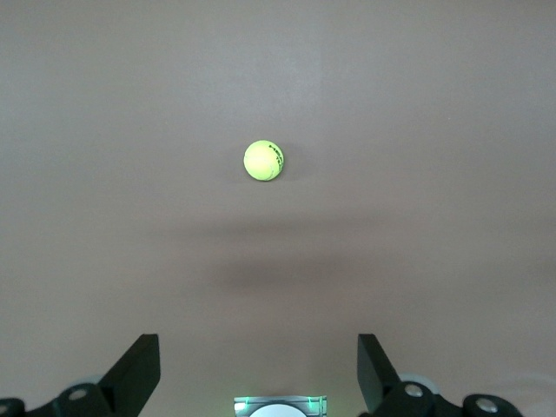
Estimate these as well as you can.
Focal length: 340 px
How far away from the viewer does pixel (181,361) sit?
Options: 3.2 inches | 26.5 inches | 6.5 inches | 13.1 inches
26.5 inches
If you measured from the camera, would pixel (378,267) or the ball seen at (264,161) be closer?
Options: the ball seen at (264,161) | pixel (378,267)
the ball seen at (264,161)
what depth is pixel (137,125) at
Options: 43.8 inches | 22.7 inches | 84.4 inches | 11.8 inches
22.7 inches
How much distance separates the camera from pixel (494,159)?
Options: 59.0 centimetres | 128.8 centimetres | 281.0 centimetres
59.0 centimetres
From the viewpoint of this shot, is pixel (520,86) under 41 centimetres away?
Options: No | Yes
No
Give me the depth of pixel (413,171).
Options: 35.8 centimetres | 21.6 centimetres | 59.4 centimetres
59.4 centimetres
